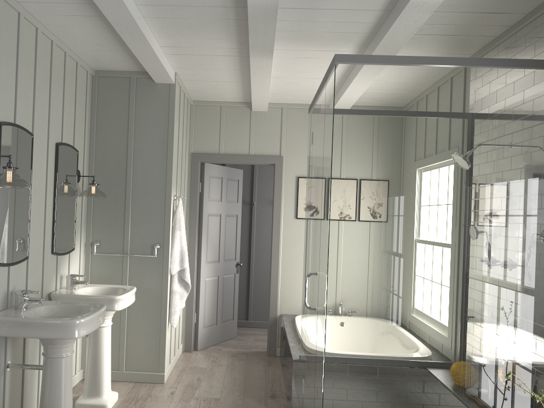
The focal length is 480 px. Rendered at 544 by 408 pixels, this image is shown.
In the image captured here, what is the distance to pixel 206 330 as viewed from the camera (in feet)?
17.9

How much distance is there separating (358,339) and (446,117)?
1200mm

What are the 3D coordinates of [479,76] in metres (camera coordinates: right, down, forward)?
(1.03, -0.64, 2.51)

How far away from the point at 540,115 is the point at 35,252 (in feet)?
10.4

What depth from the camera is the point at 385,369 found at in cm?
246

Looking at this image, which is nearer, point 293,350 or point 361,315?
point 361,315

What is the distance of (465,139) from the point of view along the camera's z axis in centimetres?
250

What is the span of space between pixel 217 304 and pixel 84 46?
3206 mm

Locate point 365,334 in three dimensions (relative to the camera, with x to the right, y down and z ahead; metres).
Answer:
(0.47, 0.66, 2.46)

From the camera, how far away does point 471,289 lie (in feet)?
8.14

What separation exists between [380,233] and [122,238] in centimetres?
261

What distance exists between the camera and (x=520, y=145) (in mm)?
2507

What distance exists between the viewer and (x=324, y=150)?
2743 millimetres

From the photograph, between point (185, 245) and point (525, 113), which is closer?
point (525, 113)

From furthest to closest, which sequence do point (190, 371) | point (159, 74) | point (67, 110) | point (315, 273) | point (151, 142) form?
point (190, 371)
point (151, 142)
point (159, 74)
point (67, 110)
point (315, 273)

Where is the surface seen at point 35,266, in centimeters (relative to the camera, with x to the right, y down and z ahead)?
(-164, 44, 327)

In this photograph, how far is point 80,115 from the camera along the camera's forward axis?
4.02 metres

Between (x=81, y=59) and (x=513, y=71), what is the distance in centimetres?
319

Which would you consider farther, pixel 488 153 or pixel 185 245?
pixel 185 245

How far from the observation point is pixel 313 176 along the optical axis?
3.23 metres

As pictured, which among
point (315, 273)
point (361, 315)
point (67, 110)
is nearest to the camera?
point (361, 315)

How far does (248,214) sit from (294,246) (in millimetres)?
1456

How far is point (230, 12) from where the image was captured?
3.01 m
